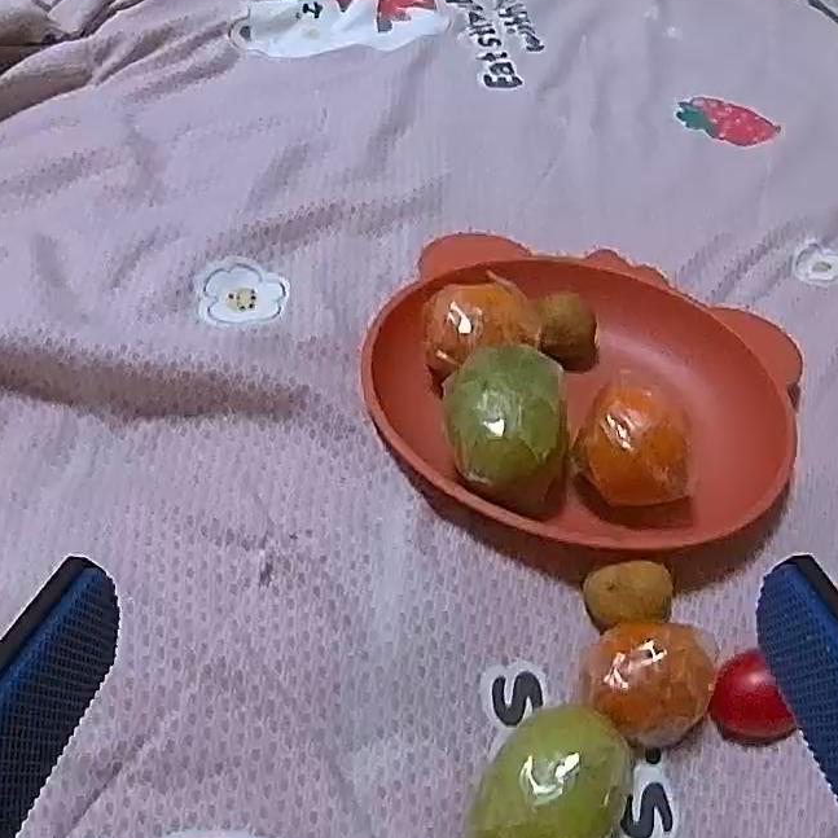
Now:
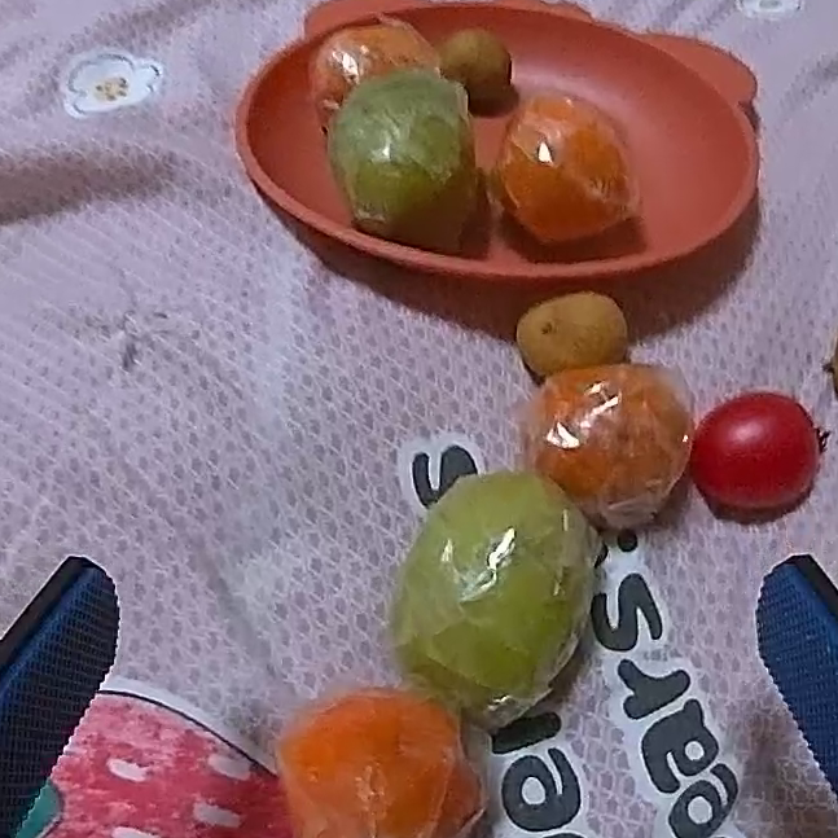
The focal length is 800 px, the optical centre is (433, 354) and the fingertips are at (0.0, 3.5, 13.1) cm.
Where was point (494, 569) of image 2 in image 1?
[560, 783]
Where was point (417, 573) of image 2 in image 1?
[500, 779]
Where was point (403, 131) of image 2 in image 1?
[515, 410]
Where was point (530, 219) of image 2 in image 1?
[603, 486]
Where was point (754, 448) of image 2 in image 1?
[761, 691]
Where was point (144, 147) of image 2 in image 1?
[281, 377]
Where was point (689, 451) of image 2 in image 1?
[711, 693]
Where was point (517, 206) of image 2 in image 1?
[594, 473]
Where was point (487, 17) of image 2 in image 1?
[578, 278]
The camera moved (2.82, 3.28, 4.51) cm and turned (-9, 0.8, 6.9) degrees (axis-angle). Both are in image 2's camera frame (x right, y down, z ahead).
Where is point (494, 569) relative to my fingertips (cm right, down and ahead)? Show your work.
In image 1: (560, 783)
Lens distortion: too large to triangulate
Depth by eye ≈ 14.3 cm
Right of the camera ≈ 1.1 cm
Down from the camera ≈ 4.0 cm
From the fingertips = (right, down, depth) − fingertips = (1.1, 4.0, 14.3) − (0.0, 3.5, 13.1) = (1.1, 0.5, 1.2) cm
Between the fingers? maybe
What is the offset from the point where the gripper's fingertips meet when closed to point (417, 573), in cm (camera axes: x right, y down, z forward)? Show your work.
In image 1: (500, 779)
Lens distortion: too large to triangulate
Depth by eye ≈ 14.7 cm
Right of the camera = (x − centre x) × depth / focal length = (417 − 433) × 14.7 / 800 = -0.3 cm
Down from the camera = (y − centre y) × depth / focal length = (573 − 354) × 14.7 / 800 = 4.0 cm
From the fingertips = (right, down, depth) − fingertips = (-0.3, 4.0, 14.7) − (0.0, 3.5, 13.1) = (-0.3, 0.5, 1.6) cm
Between the fingers? maybe
